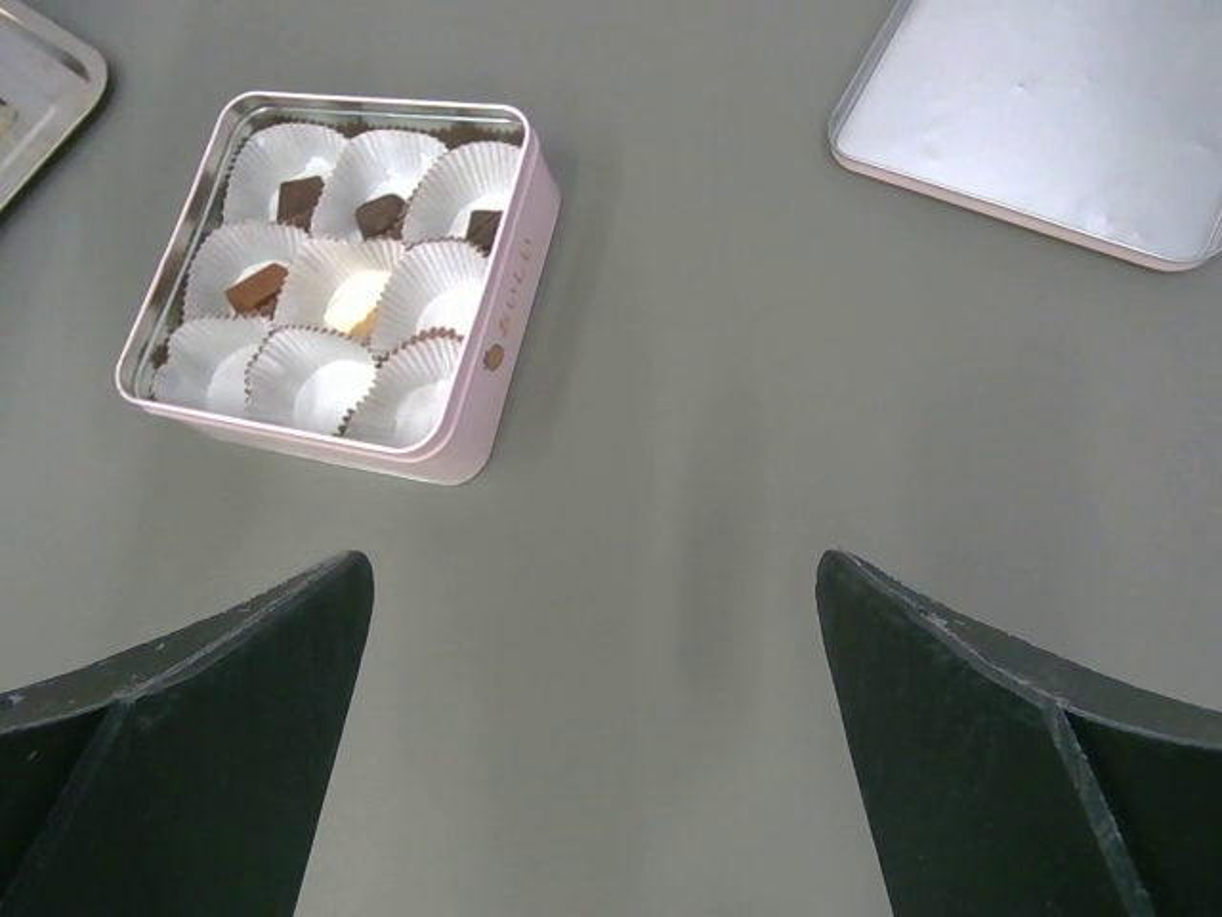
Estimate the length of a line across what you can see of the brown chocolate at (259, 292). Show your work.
True span ~ 3.1 cm
Opposite edges: (233, 309), (286, 277)
Span in pixels = sqrt((286 - 233)**2 + (309 - 277)**2) = 62 px
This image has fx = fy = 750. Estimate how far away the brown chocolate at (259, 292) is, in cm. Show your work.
Distance = focal length * true span / span in pixels = 750 * 3.1 / 62 = 37.5 cm
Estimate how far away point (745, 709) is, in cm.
31.6
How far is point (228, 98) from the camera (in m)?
0.480
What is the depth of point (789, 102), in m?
0.395
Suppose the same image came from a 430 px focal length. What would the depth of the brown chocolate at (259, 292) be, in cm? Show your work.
Distance = focal length * true span / span in pixels = 430 * 3.1 / 62 = 21.5 cm
